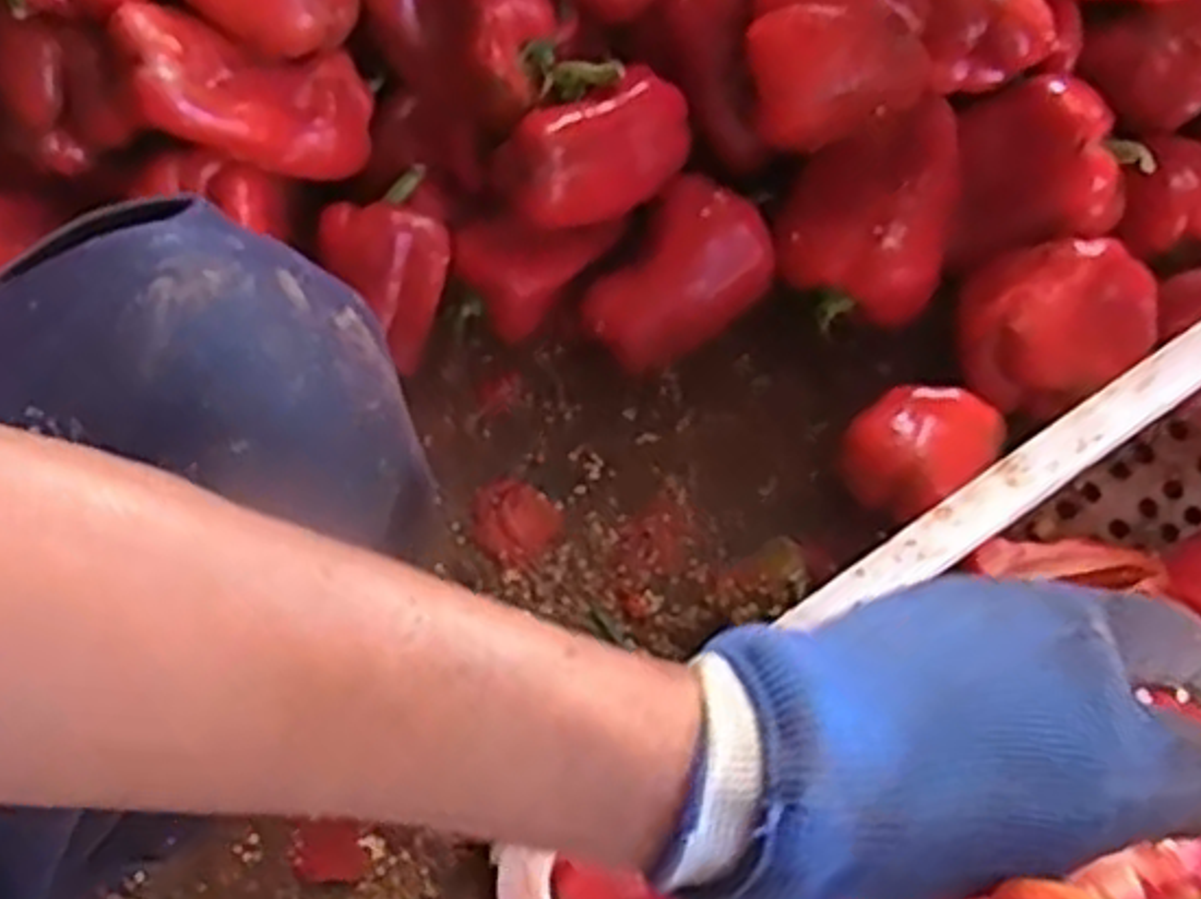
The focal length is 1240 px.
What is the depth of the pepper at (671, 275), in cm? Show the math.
Edge pixels: (752, 203), (622, 366)
Physical size: about 12.0 cm
Size in the image = sqrt((752 - 622)^2 + (366 - 203)^2) = 208 px
Distance from the camera = focal length * physical size / size in the image = 1240 * 12.0 / 208 = 71.5 cm
